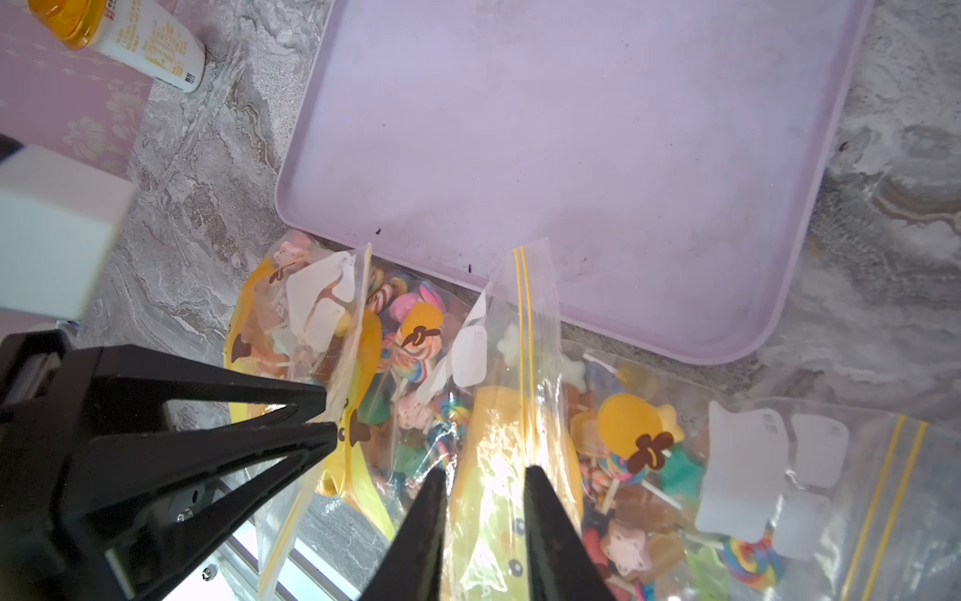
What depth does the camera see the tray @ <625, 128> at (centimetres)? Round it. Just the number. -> 21
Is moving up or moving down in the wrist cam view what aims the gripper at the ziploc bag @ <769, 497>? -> down
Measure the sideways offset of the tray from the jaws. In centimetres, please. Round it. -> right by 9
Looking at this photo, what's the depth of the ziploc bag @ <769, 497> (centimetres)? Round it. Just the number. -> 14
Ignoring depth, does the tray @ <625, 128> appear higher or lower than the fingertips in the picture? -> higher
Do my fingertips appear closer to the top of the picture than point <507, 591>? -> yes
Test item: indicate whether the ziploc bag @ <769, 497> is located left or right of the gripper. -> right
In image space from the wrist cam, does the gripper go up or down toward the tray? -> up
